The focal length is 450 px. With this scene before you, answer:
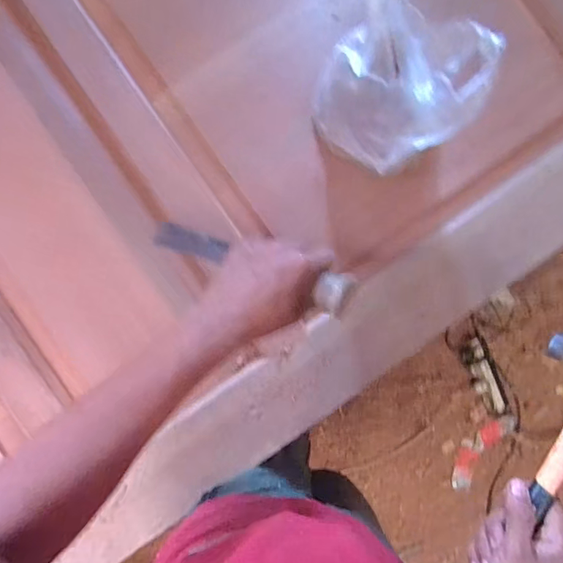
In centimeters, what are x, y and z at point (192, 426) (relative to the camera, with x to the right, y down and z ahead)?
(-11.2, 18.3, 56.7)

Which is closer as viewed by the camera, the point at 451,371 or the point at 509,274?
the point at 509,274

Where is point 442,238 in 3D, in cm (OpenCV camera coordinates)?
(21.1, -5.6, 59.8)

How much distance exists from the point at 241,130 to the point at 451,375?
3.602ft

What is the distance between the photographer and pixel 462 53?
1.734 feet

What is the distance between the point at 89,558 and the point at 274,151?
563mm

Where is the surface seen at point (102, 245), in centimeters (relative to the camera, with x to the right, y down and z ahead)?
(-23.6, -4.6, 59.5)

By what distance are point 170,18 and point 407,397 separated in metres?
1.177

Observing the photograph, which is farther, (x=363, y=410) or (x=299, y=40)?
(x=363, y=410)

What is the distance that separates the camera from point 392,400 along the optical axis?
1376 mm

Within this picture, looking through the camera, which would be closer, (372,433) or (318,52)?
(318,52)

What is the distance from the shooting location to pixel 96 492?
1.017ft

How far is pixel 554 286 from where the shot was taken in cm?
149.6

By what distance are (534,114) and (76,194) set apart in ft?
2.049

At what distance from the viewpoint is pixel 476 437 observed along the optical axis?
1449mm

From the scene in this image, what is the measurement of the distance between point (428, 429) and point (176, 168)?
3.871 ft

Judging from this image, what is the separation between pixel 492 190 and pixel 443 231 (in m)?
0.091

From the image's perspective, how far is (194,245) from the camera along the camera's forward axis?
495mm

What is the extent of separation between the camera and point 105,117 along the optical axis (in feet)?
1.996

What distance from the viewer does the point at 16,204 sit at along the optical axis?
1.981 feet

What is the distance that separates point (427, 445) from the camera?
142.1 centimetres
